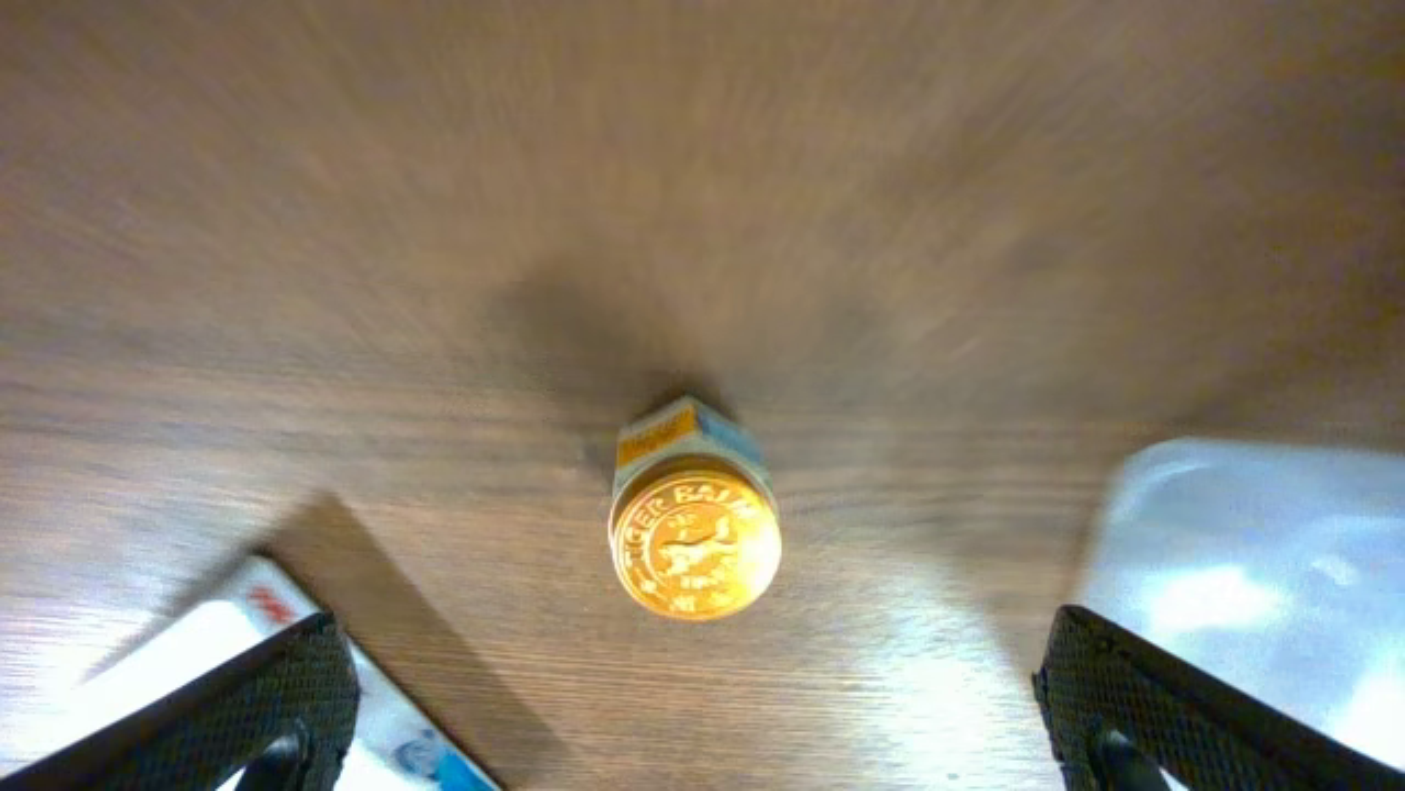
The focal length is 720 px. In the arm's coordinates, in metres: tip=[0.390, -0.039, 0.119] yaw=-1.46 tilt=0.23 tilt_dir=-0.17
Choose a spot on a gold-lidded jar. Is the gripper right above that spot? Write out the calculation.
Gold-lidded jar: pixel (694, 528)
Where the gripper would land: (680, 461)
Offset right in the picture ≈ 0.003 m
Offset up in the picture ≈ -0.014 m
Picture right, in the arm's axes = (cos(yaw), sin(yaw)) = (cos(-1.46), sin(-1.46)) = (0.111, -0.994)
Picture up, in the arm's axes = (-sin(yaw), cos(yaw)) = (0.994, 0.111)
Move = offset right · picture right + offset up · picture up = 0.003 · (0.111, -0.994) + (-0.014) · (0.994, 0.111) = (-0.014, -0.005) m
New position = tip + move = (0.390, -0.039) + (-0.014, -0.005) = (0.376, -0.044) m
Distance to move = √((-0.014)² + (-0.005)²) = 0.015 m
Lined up (within 0.02 m)? 0.015 < 0.02, so yes
